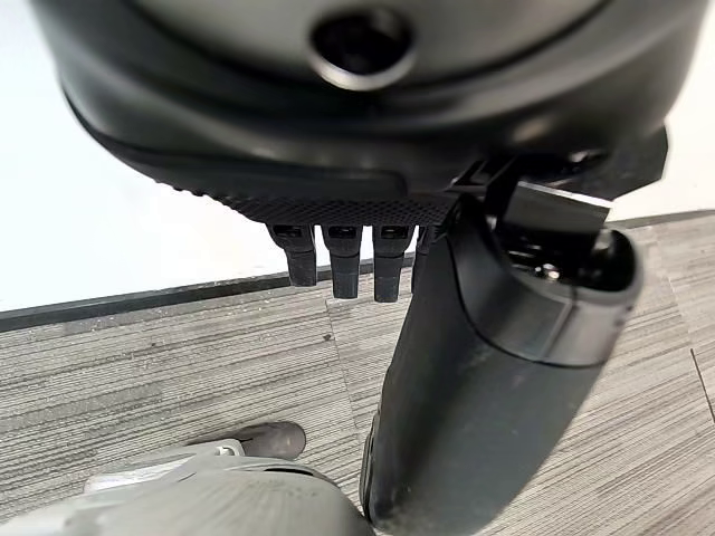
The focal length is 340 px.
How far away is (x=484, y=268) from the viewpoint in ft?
0.191

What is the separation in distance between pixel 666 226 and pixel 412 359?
123.0cm

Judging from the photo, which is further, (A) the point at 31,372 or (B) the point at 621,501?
(B) the point at 621,501

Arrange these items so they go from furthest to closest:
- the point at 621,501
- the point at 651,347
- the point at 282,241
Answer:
1. the point at 651,347
2. the point at 621,501
3. the point at 282,241

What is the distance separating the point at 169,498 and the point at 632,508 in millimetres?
960

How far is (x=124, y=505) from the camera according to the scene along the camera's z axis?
11.3 centimetres

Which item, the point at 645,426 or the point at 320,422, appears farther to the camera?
the point at 645,426

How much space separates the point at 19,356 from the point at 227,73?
2.192ft

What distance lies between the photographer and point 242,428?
0.548 metres

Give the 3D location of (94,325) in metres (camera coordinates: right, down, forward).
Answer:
(-0.426, 0.069, 0.518)

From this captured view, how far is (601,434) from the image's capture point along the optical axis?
2.414ft

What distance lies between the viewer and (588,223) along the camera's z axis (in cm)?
6.2

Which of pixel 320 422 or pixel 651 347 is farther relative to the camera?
pixel 651 347

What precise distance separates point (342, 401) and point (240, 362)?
0.612 ft

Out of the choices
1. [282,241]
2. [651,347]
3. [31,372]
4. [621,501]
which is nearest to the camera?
[282,241]

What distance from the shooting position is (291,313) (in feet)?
1.998

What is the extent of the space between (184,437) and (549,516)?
673mm

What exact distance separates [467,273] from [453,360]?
0.018 m

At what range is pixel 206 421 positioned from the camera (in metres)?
0.534

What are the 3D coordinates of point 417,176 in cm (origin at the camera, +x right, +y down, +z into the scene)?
(0.7, -1.8, 5.9)

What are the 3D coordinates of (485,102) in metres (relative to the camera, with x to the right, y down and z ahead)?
(0.016, -0.026, 0.049)

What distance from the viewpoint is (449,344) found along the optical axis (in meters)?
0.066

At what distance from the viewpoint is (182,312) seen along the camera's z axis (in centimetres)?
55.8
